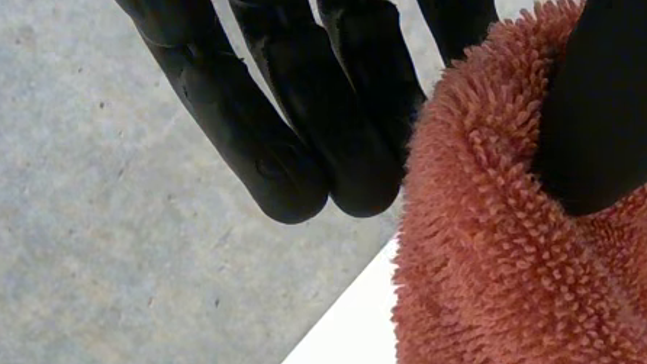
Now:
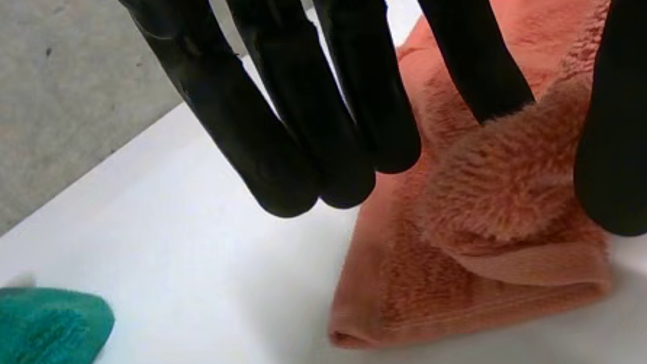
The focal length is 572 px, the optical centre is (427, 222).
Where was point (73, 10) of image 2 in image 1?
[232, 266]
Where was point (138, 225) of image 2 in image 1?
out of view
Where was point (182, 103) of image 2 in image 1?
[321, 318]
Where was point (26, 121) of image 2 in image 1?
[205, 362]
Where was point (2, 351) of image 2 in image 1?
out of view
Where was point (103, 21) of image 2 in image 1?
[254, 267]
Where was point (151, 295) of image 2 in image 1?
out of view
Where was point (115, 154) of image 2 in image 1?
out of view
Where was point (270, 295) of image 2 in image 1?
out of view
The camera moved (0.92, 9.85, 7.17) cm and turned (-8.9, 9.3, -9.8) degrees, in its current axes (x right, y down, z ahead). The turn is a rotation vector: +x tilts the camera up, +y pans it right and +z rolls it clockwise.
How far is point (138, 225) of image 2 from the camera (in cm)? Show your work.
Same point in image 1: out of view, so can't triangulate
Depth by eye ≈ 33.6 cm
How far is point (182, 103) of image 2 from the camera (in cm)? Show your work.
Same point in image 1: (321, 318)
Lens distortion: small
Corrected for the turn = (321, 318) rotated by (8.9, -9.3, 9.8) degrees = (215, 203)
Disparity in y = 203 - 103 = 100 px
Pixels from centre = 203 - 222 = -19 px
Depth = (focal length × move down - pixels from centre × move ahead) / disparity = (572 × 9.85 - (-19) × 7.17) / 100 = (5634.2 - (-136.23)) / 100 = 5770.43 / 100 = 57.7 cm
